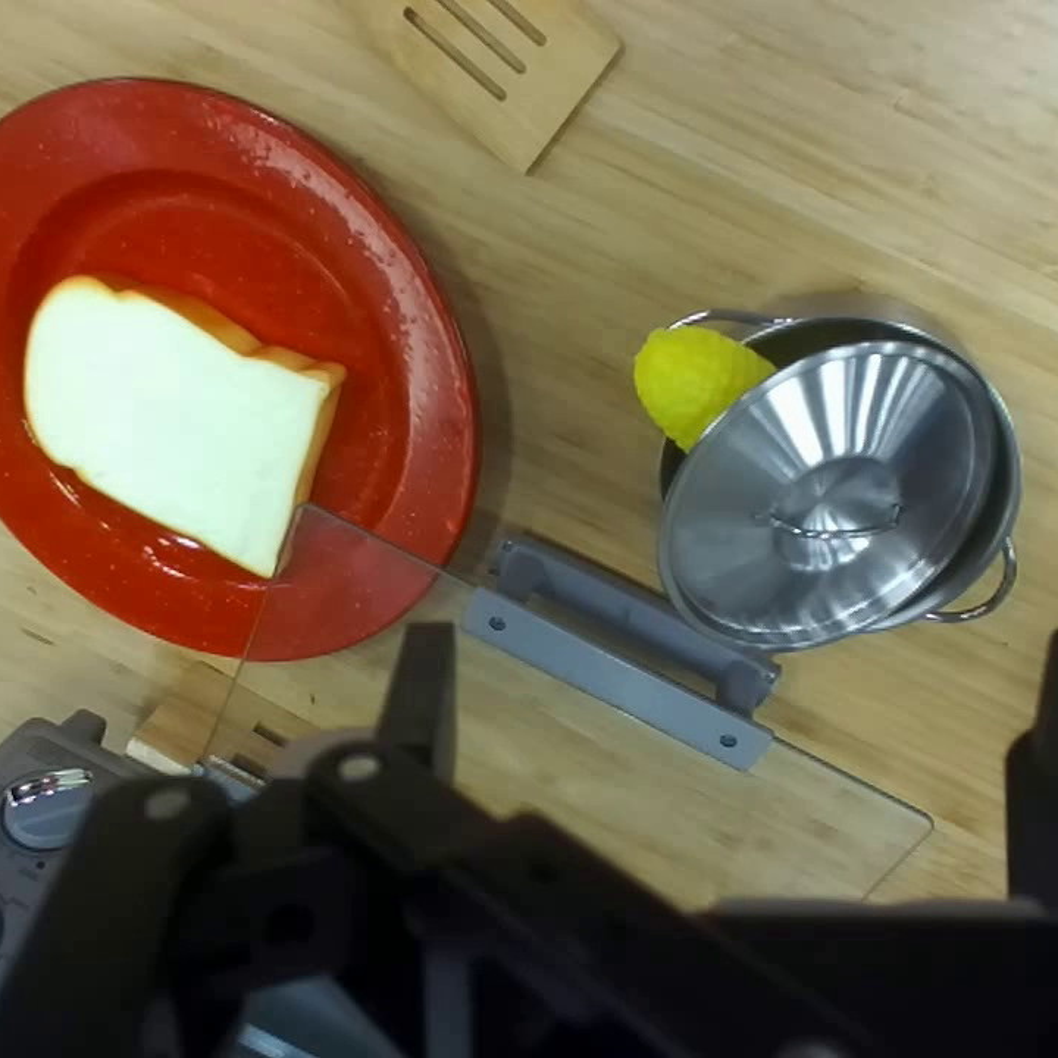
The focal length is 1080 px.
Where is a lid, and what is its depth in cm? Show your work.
Location: (832, 482)
Opposite edges: (673, 599), (985, 391)
Span in the image = √((985 - 673)² + (599 - 391)²) = 375 px
Actual span ≈ 12.2 cm
Depth = focal length × actual span / span in the image = 1080 × 12.2 / 375 = 35.1 cm
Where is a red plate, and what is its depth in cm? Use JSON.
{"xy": [140, 181], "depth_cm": 44.0}
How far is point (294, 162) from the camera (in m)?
0.410
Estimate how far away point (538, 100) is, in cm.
39.1
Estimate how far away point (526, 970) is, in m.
0.085
